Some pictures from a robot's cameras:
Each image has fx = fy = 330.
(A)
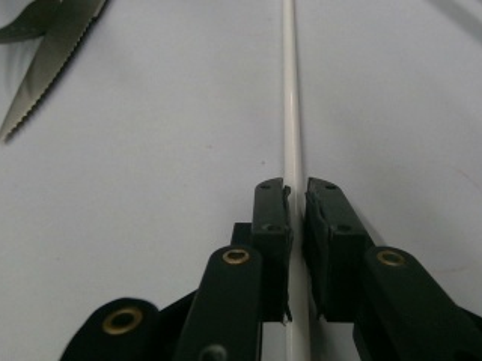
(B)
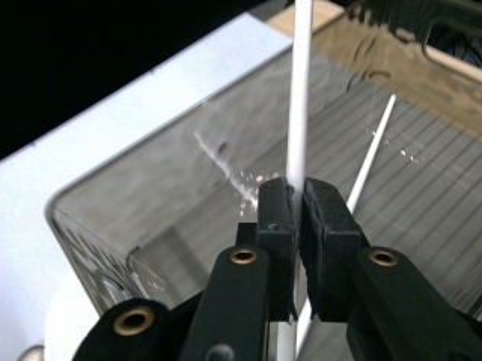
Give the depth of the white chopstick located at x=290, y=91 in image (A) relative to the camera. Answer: Approximately 13.3 centimeters.
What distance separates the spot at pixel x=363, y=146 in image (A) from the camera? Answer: Approximately 12.0 centimeters.
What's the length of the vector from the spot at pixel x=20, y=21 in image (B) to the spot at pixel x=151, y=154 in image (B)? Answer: Approximately 23.5 centimeters.
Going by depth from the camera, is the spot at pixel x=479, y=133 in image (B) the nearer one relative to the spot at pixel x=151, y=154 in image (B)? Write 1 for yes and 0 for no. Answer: 0
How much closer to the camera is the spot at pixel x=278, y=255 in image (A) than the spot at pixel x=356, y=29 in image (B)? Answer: 16.0 centimeters.
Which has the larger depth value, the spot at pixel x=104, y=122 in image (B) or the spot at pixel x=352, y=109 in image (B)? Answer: The spot at pixel x=104, y=122 in image (B).
